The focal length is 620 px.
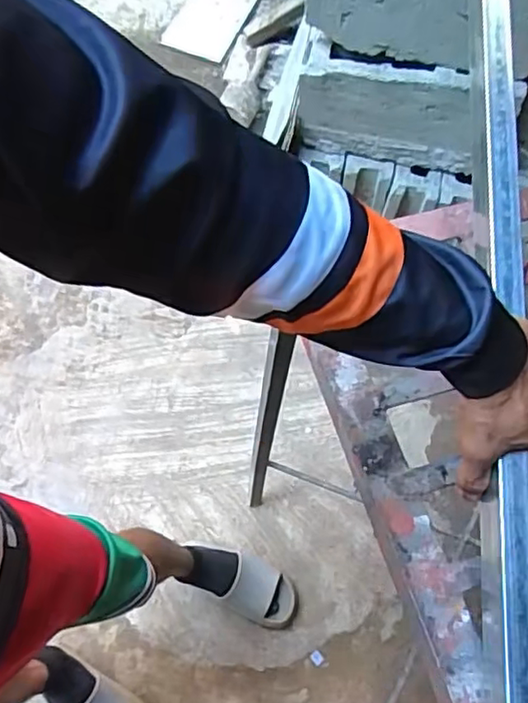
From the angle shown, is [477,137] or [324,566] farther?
[324,566]

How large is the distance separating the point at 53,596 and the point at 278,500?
2.509 feet

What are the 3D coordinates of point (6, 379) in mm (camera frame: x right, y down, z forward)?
(-599, 76, 1478)

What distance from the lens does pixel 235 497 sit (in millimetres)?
1355

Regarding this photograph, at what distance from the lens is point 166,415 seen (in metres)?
1.441

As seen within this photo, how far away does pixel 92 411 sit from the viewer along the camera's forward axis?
4.732 feet

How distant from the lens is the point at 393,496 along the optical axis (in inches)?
19.43

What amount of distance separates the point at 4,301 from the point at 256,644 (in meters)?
1.006

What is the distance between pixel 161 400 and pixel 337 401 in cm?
97.6

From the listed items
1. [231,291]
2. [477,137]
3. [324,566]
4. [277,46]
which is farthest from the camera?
[277,46]

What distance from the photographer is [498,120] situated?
0.548 m

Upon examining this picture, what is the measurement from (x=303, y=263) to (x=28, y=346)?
52.54 inches

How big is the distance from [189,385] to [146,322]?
7.90 inches

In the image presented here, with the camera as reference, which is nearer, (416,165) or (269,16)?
(416,165)

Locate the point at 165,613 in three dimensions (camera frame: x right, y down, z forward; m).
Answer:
(-0.199, 0.543, 1.230)

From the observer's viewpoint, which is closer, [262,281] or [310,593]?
[262,281]

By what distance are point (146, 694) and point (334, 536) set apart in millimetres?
488

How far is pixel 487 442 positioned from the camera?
1.386 feet

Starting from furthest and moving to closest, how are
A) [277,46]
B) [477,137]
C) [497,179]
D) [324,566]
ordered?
[277,46] > [324,566] > [477,137] > [497,179]

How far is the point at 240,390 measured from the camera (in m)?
1.467

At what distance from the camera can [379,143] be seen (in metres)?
1.250

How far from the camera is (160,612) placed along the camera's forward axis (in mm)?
1230

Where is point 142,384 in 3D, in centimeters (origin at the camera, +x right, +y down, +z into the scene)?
(-28.6, 8.6, 148.3)
